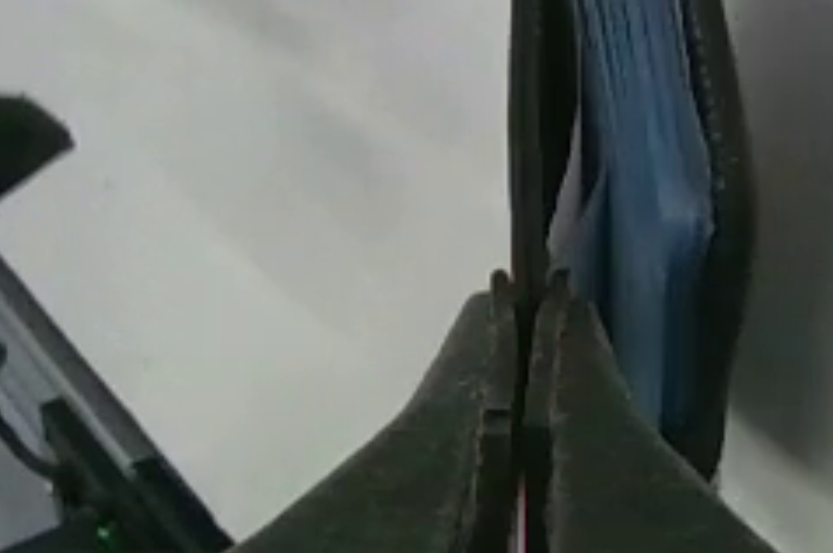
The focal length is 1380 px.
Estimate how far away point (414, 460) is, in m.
0.096
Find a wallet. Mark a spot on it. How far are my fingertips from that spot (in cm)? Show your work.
Where the fingertips would meet: pixel (537, 322), depth ≈ 14.9 cm
Wallet: pixel (628, 131), depth ≈ 14.8 cm
Forward = object depth - fingertip depth = 14.8 - 14.9 = -0.1 cm
Right of the fingertips ≈ 1.0 cm
Down from the fingertips ≈ -2.1 cm
Straight-line distance = √(forward² + right² + down²) = √((-0.1)² + 1.0² + (-2.1)²) = 2.3 cm
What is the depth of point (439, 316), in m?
0.314
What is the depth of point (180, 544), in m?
0.518
